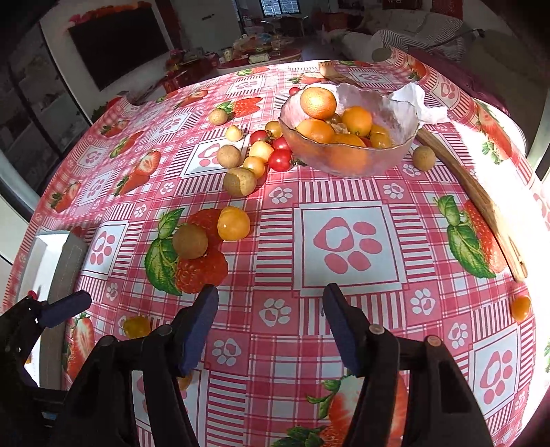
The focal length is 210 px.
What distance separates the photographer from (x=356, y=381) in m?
0.09

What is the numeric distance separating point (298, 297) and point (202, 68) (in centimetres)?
381.1

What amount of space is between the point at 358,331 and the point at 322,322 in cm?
4.7

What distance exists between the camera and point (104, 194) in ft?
0.82

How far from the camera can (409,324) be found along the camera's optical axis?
0.10m

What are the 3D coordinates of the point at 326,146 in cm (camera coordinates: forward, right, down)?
(12.7, 3.7, -5.8)

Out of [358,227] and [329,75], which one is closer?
[358,227]

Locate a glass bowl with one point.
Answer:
[347, 161]

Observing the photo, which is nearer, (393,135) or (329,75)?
(393,135)

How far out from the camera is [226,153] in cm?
18.8

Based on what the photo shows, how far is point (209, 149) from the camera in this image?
23.5 cm

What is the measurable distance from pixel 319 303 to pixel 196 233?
0.10 metres

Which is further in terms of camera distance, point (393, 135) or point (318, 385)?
point (393, 135)

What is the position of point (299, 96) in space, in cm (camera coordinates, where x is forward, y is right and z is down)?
(17.6, 3.0, -13.7)

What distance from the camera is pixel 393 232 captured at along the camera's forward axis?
0.14m

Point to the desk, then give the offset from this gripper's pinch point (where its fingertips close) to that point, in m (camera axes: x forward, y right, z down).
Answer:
[347, 240], offset (0.011, 0.053, -0.032)

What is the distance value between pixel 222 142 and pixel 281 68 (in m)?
0.33

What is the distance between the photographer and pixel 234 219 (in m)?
0.14

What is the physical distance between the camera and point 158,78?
2.17m

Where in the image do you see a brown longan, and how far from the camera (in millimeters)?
[190, 241], 142 millimeters

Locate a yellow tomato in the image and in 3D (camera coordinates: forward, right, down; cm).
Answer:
(233, 224), at (14.3, -2.4, -0.8)
